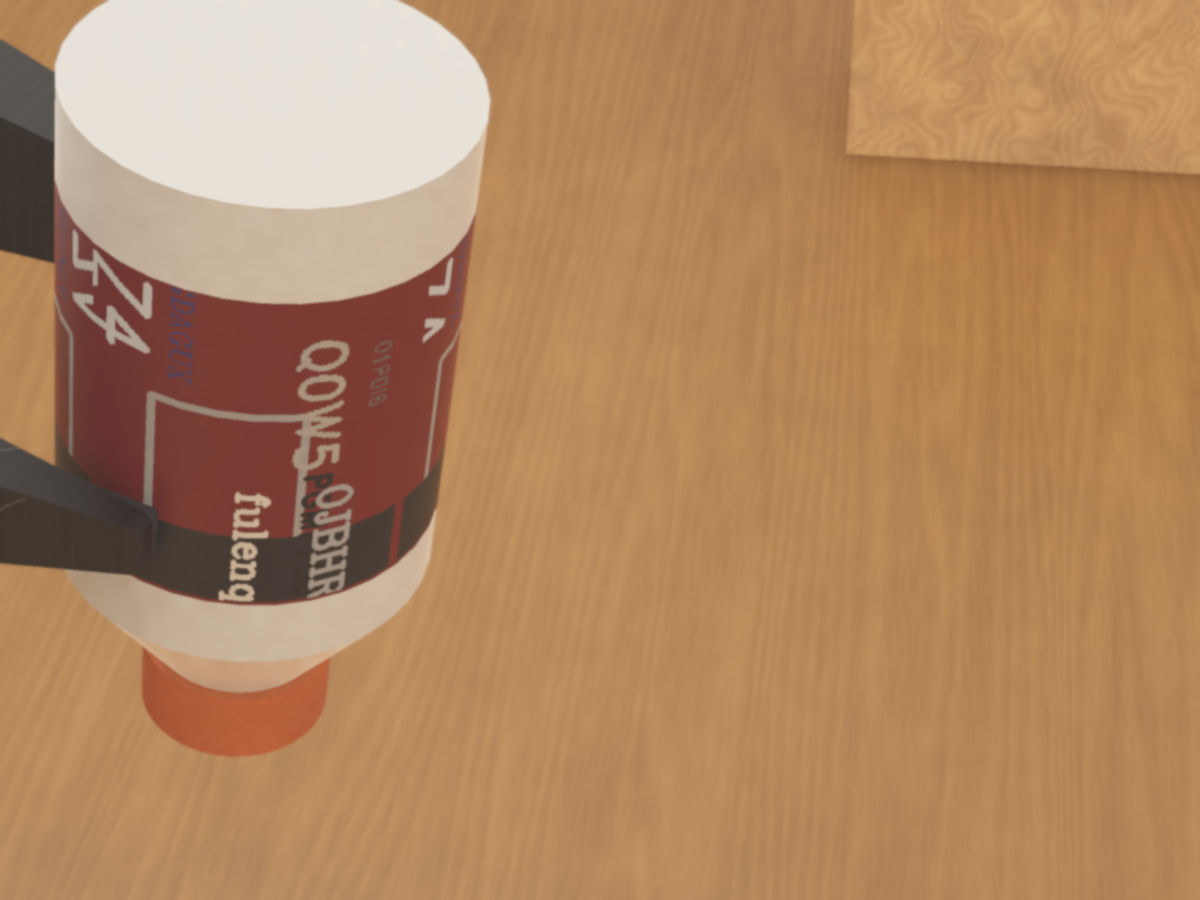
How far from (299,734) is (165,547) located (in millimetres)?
61

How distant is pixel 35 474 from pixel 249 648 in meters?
0.041

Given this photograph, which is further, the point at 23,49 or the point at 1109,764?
the point at 23,49

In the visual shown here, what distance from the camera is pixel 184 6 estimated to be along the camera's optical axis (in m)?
0.345

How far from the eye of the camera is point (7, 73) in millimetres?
406

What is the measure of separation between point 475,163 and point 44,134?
0.318 feet

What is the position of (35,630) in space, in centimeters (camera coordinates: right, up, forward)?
(-33.5, -10.7, 149.3)

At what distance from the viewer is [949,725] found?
1.422 metres

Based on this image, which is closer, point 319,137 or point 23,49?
point 319,137

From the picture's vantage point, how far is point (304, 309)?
32.4 cm

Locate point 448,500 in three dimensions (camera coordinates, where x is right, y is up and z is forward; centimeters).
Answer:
(-9.5, -3.2, 158.3)

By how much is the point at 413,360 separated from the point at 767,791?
106.7cm

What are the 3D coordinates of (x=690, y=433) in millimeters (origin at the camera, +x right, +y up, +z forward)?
(59, 11, 1634)

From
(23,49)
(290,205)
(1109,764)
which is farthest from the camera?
(23,49)

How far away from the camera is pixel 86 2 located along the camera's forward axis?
2099 millimetres

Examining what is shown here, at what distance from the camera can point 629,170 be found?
74.17 inches

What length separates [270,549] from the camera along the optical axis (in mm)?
351

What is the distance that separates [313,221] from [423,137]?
2.3cm

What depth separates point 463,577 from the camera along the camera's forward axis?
1526 millimetres

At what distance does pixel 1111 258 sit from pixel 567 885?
696 millimetres

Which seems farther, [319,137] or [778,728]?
[778,728]

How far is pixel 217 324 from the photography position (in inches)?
12.78

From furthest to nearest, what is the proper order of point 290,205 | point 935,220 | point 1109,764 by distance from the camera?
point 935,220, point 1109,764, point 290,205
